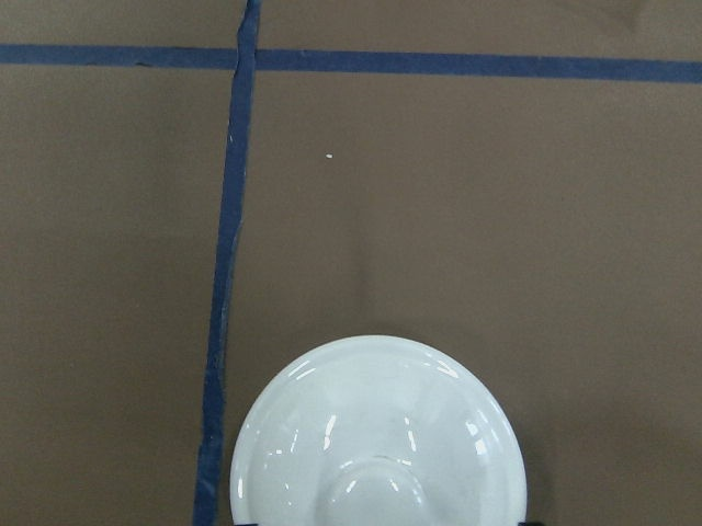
Say the depth of pixel (138,132). Reply in plain English. -> 22.3 centimetres.
What depth does the camera see pixel (525,95) at? Reply in plain English. -> It's 21.5 centimetres away.
Is the camera closer to pixel (6,318) than to pixel (382,453)? (Y/N) -> N
How far is pixel (53,376) away from pixel (525,95)? Reply in plain English. -> 22.9 centimetres or so.
distance camera pixel (269,341)
Reply in plain English. -> Its depth is about 20.7 centimetres.
Estimate how far pixel (207,421) lies from pixel (382,453) in the physical scene. Reply in plain English. -> About 7.1 centimetres, straight-line.
Checking: how far is pixel (269,341) from pixel (6,318)? Reply in plain English. -> Best guess: 11.4 centimetres.
So how far away from us is pixel (207,421) in this picture? Reply in plain English. -> That's 20.3 centimetres.
